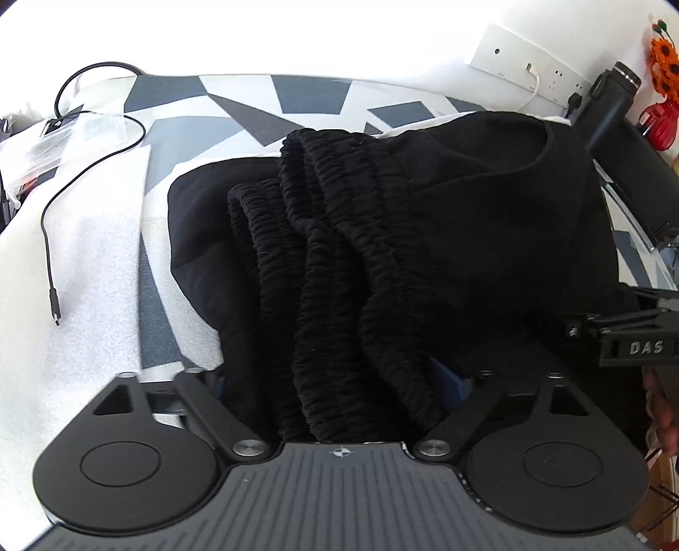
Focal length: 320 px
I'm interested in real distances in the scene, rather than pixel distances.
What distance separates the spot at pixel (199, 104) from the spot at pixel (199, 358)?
about 26.8 cm
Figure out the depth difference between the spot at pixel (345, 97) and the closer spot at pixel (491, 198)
about 18.6 cm
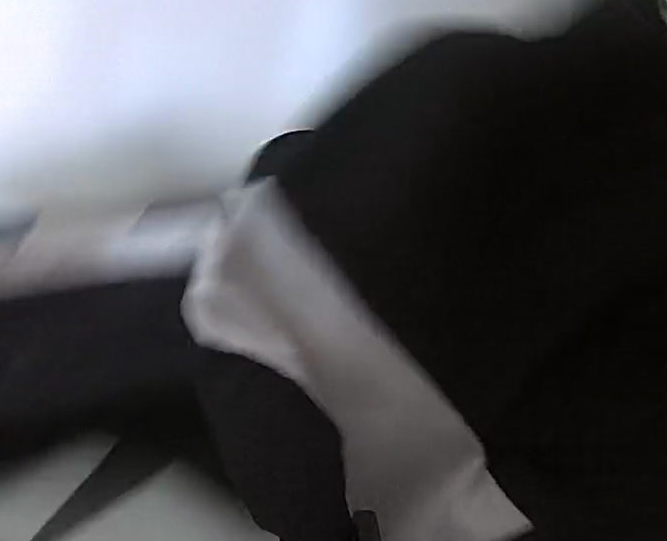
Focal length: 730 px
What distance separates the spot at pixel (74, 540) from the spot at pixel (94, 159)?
about 28.2 cm
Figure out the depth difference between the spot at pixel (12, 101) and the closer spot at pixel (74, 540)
about 18.5 cm
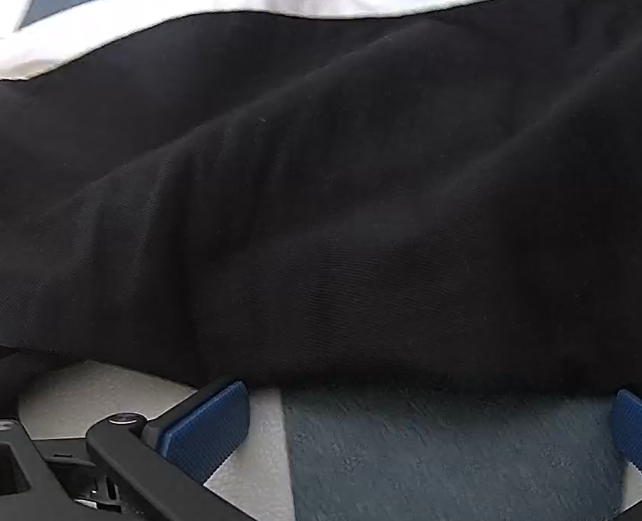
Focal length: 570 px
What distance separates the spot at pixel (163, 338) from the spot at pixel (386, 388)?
about 6.4 cm
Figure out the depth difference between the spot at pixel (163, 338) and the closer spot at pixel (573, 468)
about 3.2 cm
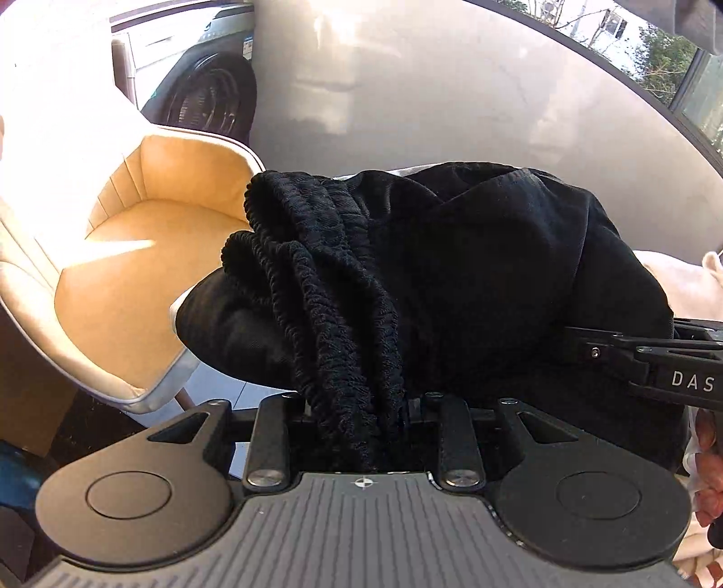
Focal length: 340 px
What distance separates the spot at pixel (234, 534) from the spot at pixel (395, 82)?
about 129.8 cm
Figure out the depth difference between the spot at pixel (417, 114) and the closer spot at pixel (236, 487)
about 104.4 cm
